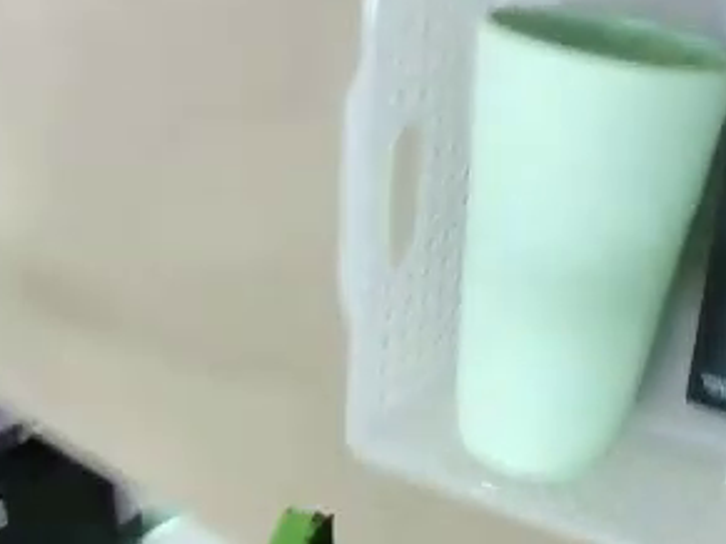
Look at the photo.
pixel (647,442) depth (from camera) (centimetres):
35
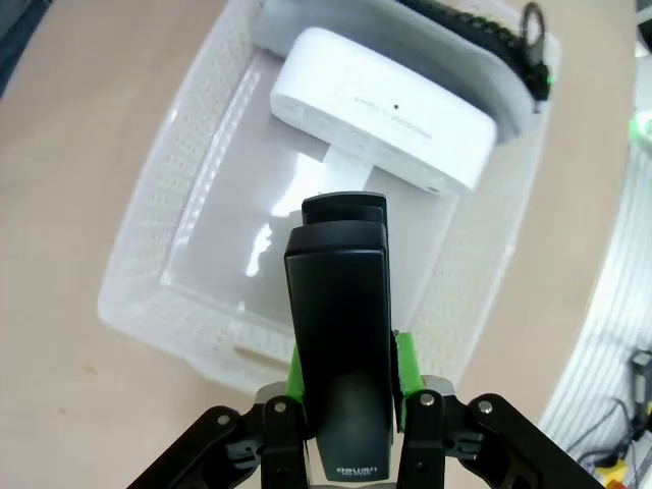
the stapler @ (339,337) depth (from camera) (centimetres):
11
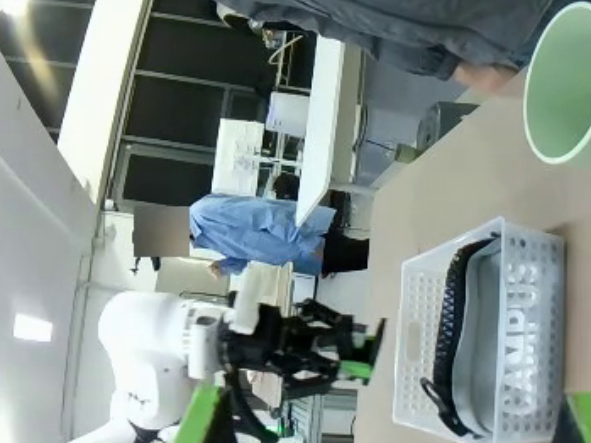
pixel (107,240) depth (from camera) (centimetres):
585
